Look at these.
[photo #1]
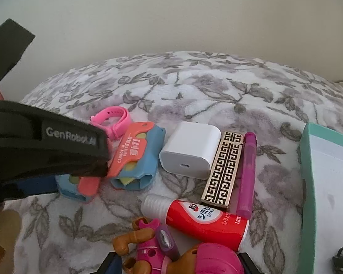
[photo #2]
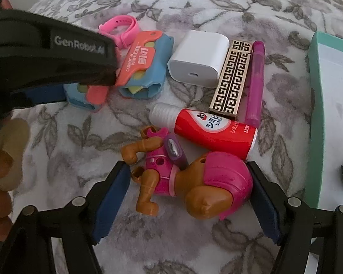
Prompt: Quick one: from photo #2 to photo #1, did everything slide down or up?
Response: down

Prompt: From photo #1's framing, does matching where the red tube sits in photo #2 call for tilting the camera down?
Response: yes

